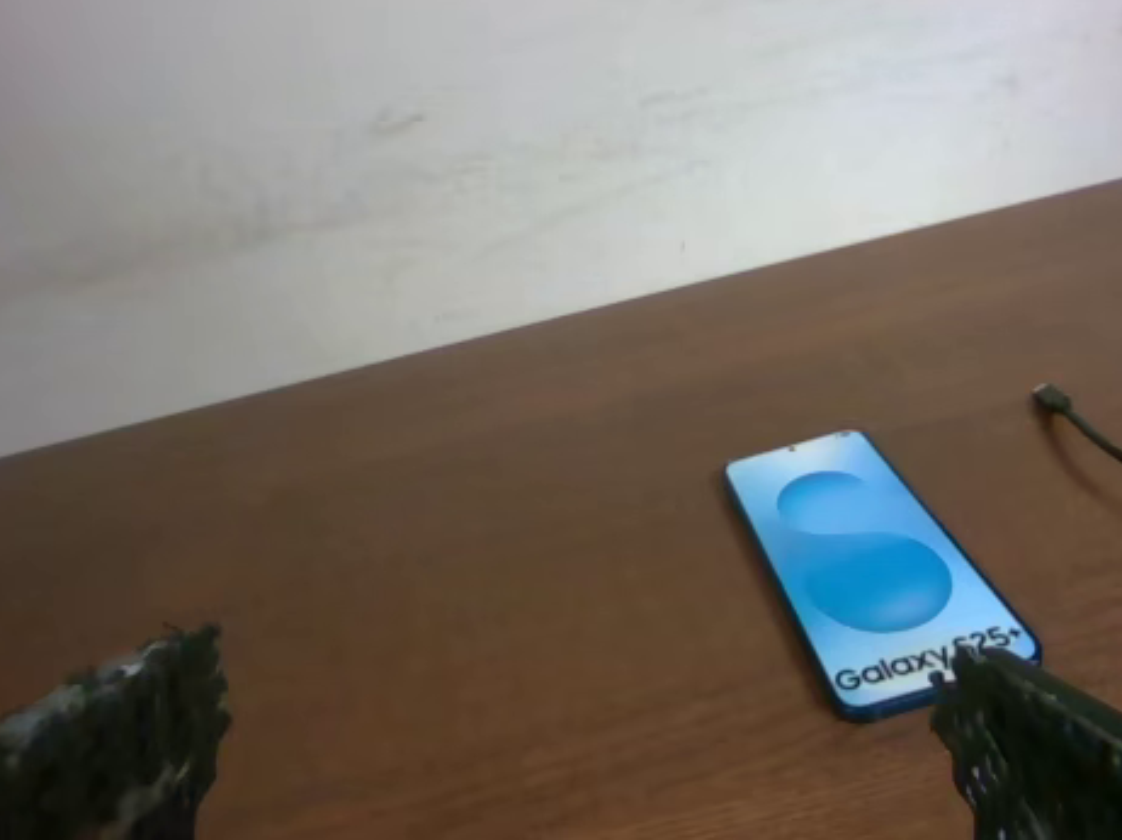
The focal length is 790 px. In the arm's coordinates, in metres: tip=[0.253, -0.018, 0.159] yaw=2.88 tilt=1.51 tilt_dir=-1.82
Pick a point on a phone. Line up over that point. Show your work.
Phone: pixel (897, 605)
Going straight down, the gripper lands: below the picture
Gap right in the picture ≈ 0.082 m
Gap up in the picture ≈ 0.162 m
Picture right, in the arm's axes = (cos(yaw), sin(yaw)) = (cos(2.88), sin(2.88)) = (-0.966, 0.259)
Picture up, in the arm's axes = (-sin(yaw), cos(yaw)) = (-0.259, -0.966)
Move = gap right · picture right + gap up · picture up = 0.082 · (-0.966, 0.259) + 0.162 · (-0.259, -0.966) = (-0.121, -0.135) m
Target = tip + move = (0.253, -0.018) + (-0.121, -0.135) = (0.132, -0.153) m
Distance to move = √((-0.121)² + (-0.135)²) = 0.181 m
Lined up before moving (within 0.02 m)? 0.181 ≥ 0.02, so no
